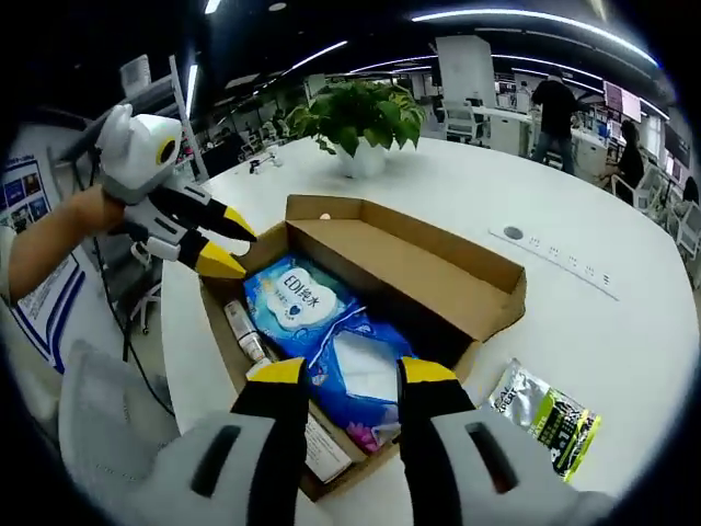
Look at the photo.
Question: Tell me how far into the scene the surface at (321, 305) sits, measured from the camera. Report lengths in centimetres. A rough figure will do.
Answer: Looking through the camera, the surface at (321, 305) is about 26 cm away.

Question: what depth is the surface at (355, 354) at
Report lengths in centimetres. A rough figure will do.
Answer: From where the picture was taken, the surface at (355, 354) is about 20 cm away.

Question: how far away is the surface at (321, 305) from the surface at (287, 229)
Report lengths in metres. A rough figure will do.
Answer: Going straight from the surface at (287, 229) to the surface at (321, 305) covers 0.13 m.

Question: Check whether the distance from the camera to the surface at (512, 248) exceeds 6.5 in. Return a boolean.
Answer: True

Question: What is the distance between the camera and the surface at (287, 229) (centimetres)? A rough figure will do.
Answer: Relative to the camera, the surface at (287, 229) sits at a depth of 33 cm.

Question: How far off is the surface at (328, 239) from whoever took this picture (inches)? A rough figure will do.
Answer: In camera coordinates, the surface at (328, 239) has a depth of 11 in.

